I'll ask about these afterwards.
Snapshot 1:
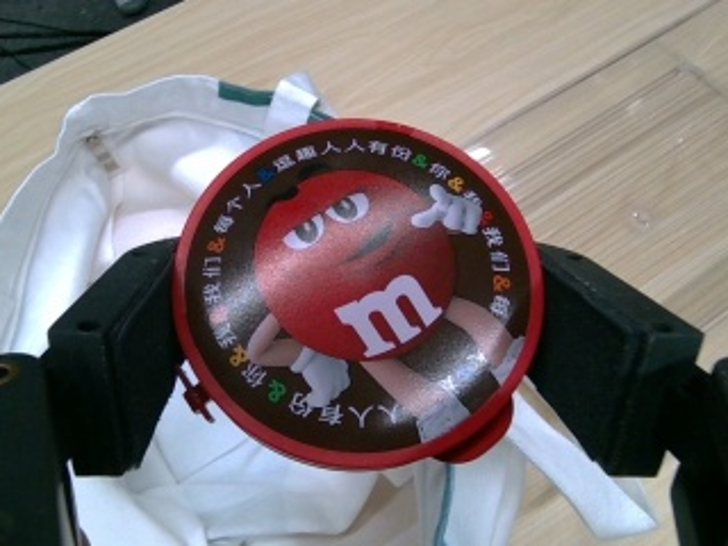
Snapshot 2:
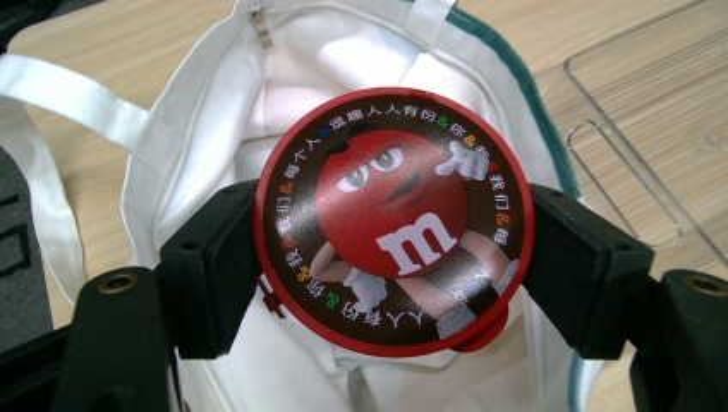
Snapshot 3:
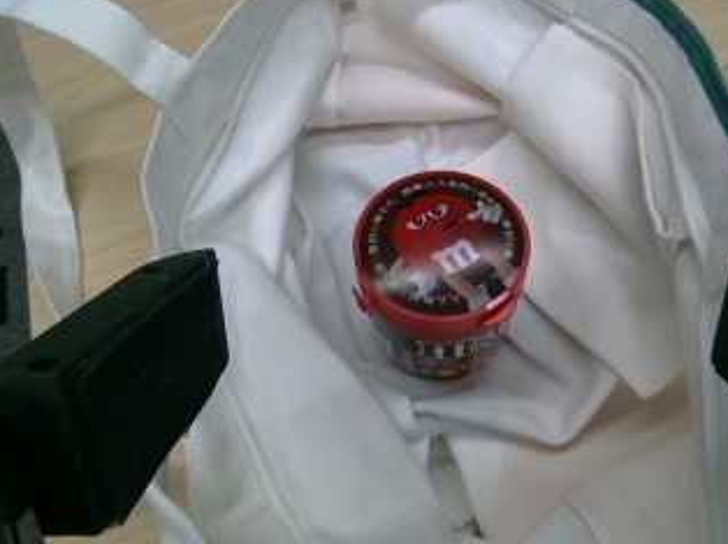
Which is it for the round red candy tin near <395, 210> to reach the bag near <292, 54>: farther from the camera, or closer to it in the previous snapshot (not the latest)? farther
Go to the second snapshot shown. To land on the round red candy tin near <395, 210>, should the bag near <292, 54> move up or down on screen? down
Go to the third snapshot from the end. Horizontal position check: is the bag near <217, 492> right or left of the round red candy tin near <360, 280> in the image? left
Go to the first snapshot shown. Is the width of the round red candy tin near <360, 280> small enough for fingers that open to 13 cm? yes
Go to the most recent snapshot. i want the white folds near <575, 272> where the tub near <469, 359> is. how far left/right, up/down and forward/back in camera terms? left: 5.6 cm / down: 3.5 cm / back: 4.5 cm
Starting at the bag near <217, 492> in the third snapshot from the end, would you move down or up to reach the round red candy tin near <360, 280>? up
